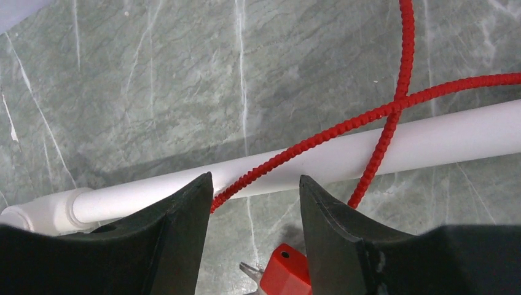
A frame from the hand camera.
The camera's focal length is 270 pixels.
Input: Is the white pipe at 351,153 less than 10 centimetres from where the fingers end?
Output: yep
